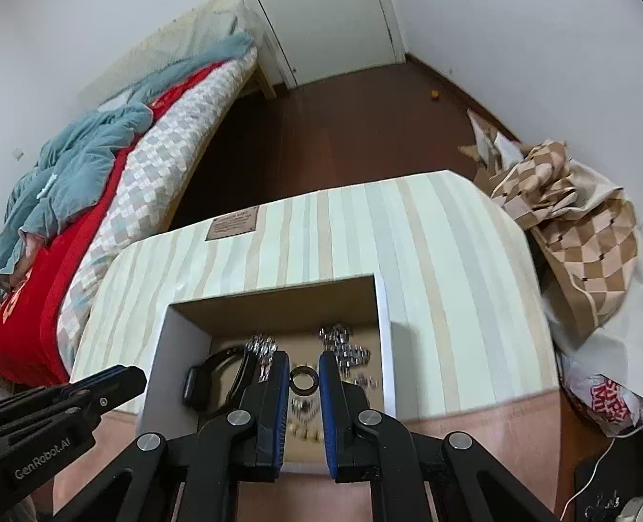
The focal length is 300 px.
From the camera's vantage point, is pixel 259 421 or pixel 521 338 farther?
pixel 521 338

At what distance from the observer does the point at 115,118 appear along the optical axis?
730 millimetres

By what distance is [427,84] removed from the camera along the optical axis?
1471mm

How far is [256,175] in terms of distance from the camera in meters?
1.286

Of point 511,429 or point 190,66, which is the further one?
point 190,66

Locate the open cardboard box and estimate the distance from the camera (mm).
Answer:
[385, 324], 163 mm

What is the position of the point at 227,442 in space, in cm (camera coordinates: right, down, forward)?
(-2.2, 4.3, 5.8)

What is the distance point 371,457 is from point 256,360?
19.9cm

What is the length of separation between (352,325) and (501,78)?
1.158m

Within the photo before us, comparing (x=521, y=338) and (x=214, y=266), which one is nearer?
(x=521, y=338)

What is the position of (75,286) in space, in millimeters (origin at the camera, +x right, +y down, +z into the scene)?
(-423, 34, 377)

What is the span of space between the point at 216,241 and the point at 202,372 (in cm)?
18.6

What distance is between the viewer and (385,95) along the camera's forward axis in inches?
58.24

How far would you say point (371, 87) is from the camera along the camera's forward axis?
1.606 m

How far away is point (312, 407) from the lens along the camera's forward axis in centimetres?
21.0

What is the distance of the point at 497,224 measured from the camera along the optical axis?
0.253 m

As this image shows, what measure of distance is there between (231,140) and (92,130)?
0.980 meters

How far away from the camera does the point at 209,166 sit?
1.503 m

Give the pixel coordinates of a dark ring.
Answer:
(304, 381)
